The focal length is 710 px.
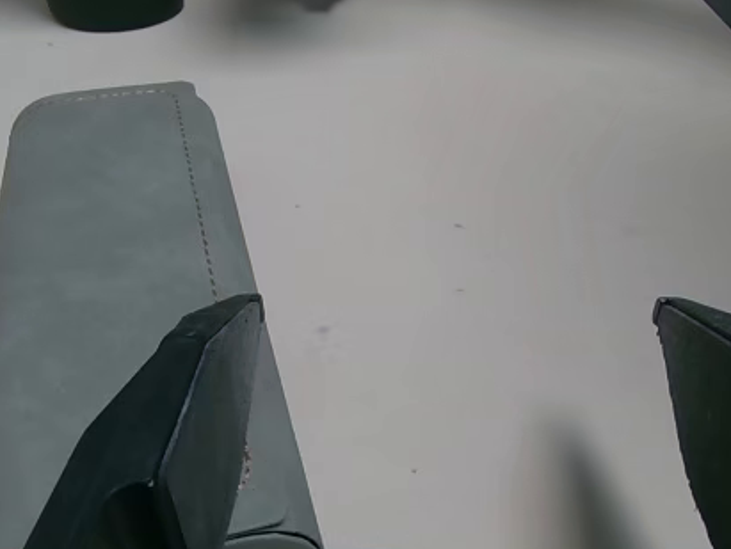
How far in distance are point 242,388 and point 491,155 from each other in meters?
0.149

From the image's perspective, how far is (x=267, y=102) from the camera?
264 millimetres

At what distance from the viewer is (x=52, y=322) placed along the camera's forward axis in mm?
141

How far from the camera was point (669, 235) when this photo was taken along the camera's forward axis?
0.201 metres

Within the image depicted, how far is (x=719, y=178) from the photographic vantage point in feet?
0.735

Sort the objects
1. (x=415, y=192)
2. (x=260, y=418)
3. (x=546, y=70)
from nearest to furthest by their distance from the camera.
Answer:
(x=260, y=418) → (x=415, y=192) → (x=546, y=70)

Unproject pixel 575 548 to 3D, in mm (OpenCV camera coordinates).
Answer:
(40, 52, 129)

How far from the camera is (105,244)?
160 mm

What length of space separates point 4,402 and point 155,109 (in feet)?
0.341

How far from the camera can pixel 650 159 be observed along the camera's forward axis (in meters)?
0.234

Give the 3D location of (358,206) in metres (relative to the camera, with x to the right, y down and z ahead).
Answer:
(-0.002, -0.021, 0.213)

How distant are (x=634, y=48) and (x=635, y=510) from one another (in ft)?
0.770

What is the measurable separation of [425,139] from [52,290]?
0.138 meters

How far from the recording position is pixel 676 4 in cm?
34.8

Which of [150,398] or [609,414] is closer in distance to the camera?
[150,398]

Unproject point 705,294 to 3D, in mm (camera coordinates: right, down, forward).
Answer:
(91, 5, 182)

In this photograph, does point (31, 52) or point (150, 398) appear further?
point (31, 52)

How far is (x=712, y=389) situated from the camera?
0.097 metres

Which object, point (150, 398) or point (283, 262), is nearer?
point (150, 398)

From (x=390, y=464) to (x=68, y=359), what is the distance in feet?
0.215

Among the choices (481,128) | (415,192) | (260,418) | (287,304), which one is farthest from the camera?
(481,128)

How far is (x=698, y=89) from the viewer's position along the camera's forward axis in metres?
0.274

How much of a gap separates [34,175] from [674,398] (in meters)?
0.156
